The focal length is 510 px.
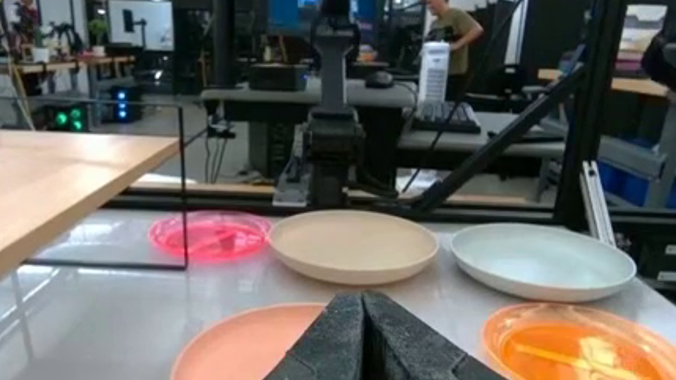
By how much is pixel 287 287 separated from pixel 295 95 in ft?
2.06

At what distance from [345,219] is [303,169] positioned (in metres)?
0.19

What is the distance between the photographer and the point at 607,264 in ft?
1.97

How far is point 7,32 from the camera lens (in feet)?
11.86

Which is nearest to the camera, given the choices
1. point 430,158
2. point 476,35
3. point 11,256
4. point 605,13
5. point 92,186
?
point 11,256

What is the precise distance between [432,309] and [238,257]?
24.2 cm

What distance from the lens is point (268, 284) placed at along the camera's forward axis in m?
0.54

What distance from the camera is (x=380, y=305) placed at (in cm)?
9.5

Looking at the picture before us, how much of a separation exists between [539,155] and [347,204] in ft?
1.35

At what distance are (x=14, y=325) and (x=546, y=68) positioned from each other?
3.82 m

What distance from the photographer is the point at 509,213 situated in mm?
814

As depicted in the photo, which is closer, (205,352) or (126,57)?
(205,352)

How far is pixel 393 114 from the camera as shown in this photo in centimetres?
106.0

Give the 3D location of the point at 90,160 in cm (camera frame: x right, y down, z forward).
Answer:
(-20.9, -2.5, 42.4)

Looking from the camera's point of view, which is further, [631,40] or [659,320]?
[631,40]

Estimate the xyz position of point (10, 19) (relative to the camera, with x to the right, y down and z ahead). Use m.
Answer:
(-2.572, -1.332, 3.966)

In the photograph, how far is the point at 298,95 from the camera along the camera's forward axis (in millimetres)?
1091

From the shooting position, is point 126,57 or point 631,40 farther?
point 126,57

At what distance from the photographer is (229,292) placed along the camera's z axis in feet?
1.71

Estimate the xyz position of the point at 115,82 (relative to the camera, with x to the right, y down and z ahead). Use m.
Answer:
(-1.801, -0.863, 4.115)

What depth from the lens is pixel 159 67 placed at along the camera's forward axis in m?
4.38

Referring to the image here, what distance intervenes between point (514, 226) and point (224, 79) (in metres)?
0.69

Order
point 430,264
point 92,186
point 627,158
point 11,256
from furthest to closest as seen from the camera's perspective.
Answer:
point 627,158
point 430,264
point 92,186
point 11,256
